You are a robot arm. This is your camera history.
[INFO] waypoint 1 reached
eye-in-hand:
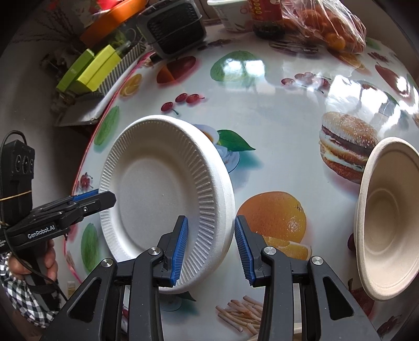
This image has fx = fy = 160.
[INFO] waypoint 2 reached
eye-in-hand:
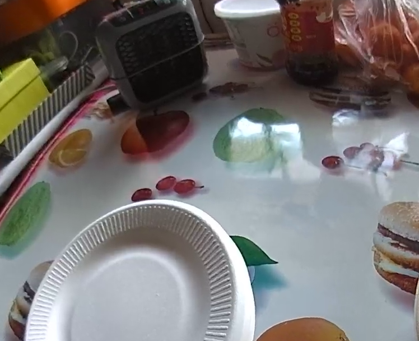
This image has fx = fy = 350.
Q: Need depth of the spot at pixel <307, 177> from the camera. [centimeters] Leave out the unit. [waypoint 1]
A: 12.9
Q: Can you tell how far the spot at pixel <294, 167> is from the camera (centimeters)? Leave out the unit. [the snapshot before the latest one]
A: 13.6
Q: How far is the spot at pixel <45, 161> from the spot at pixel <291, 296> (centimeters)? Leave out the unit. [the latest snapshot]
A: 36.3
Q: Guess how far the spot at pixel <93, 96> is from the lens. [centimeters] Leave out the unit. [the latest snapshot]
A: 53.6
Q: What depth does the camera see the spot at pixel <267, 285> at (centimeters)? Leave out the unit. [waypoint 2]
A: 22.0
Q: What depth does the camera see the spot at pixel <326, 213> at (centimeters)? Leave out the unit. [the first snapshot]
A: 11.4
